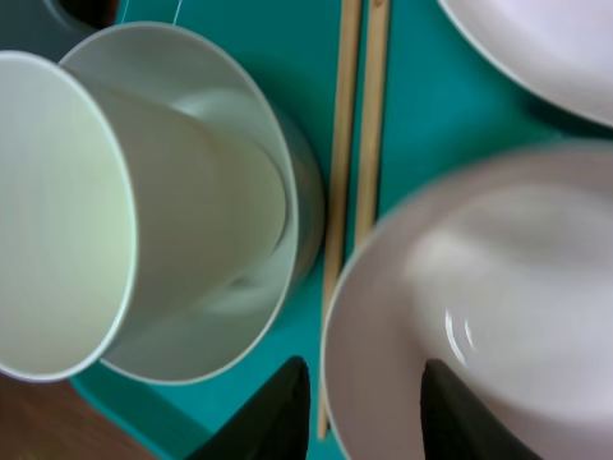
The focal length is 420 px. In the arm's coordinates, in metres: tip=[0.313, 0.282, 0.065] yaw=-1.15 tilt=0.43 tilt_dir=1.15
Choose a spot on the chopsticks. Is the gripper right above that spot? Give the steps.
Chopsticks: at (370, 152)
Where the gripper would land: (398, 324)
Error right in the picture ≈ -0.017 m
Error up in the picture ≈ 0.056 m
Picture right, in the arm's axes = (cos(yaw), sin(yaw)) = (cos(-1.15), sin(-1.15)) = (0.408, -0.913)
Picture up, in the arm's axes = (-sin(yaw), cos(yaw)) = (0.913, 0.408)
Move = error right · picture right + error up · picture up = -0.017 · (0.408, -0.913) + 0.056 · (0.913, 0.408) = (0.044, 0.038) m
New position = tip + move = (0.313, 0.282) + (0.044, 0.038) = (0.357, 0.320) m
Length of the move = √(0.044² + 0.038²) = 0.058 m
Lined up (within 0.02 m)? 0.058 ≥ 0.02, so no
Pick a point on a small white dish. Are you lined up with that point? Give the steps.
Small white dish: at (545, 294)
Where the gripper would land: (398, 324)
Error right in the picture ≈ 0.046 m
Error up in the picture ≈ 0.009 m
Picture right, in the arm's axes = (cos(yaw), sin(yaw)) = (cos(-1.15), sin(-1.15)) = (0.408, -0.913)
Picture up, in the arm's axes = (-sin(yaw), cos(yaw)) = (0.913, 0.408)
Move = error right · picture right + error up · picture up = 0.046 · (0.408, -0.913) + 0.009 · (0.913, 0.408) = (0.027, -0.038) m
New position = tip + move = (0.313, 0.282) + (0.027, -0.038) = (0.340, 0.244) m
Length of the move = √(0.027² + (-0.038)²) = 0.047 m
Lined up (within 0.02 m)? 0.047 ≥ 0.02, so no
